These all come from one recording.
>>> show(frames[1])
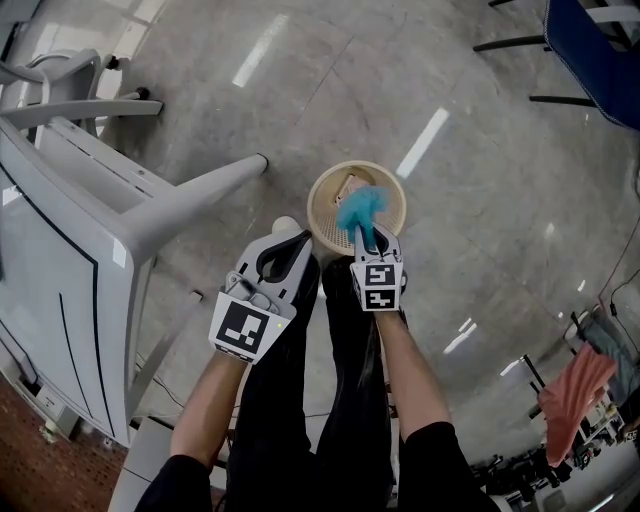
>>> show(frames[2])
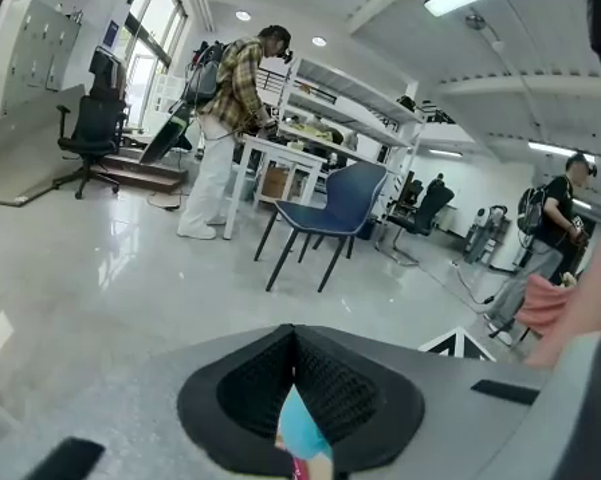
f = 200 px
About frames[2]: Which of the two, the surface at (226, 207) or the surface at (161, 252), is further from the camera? I think the surface at (226, 207).
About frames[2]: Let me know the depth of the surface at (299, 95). About 1.92 m from the camera.
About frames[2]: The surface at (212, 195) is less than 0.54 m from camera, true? No.
